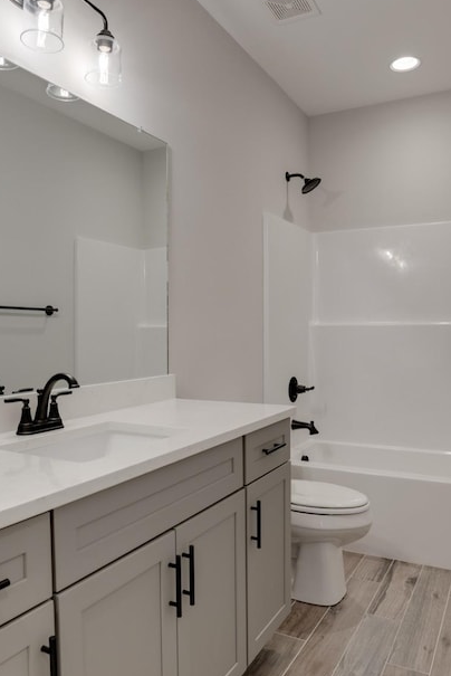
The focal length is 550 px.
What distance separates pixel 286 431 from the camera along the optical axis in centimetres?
206

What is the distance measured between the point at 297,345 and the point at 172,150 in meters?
1.71

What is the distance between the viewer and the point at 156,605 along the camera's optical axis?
130 cm

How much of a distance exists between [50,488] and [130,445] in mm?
641

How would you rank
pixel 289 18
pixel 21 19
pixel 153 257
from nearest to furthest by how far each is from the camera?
pixel 21 19 < pixel 153 257 < pixel 289 18

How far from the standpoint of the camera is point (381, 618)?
2289mm

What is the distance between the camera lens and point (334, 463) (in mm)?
3689

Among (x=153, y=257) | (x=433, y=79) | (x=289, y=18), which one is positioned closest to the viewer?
(x=153, y=257)

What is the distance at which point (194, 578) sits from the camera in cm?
144

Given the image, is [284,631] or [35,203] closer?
[35,203]

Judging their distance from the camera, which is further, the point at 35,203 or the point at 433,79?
the point at 433,79

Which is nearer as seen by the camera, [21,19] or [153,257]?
[21,19]

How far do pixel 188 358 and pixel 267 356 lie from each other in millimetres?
847

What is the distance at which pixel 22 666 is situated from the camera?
0.94 m

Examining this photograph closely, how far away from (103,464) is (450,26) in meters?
2.78

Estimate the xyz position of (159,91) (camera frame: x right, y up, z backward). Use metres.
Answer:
(-0.27, 1.00, -2.24)

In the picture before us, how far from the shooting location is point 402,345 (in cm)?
361

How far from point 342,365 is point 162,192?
205 cm

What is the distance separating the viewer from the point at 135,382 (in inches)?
81.5

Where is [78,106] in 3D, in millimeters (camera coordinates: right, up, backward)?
(-490, 770, -1830)

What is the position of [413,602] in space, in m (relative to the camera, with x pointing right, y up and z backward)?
(0.83, -1.17, -2.42)

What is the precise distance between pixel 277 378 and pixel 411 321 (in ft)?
3.41

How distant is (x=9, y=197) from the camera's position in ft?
5.23
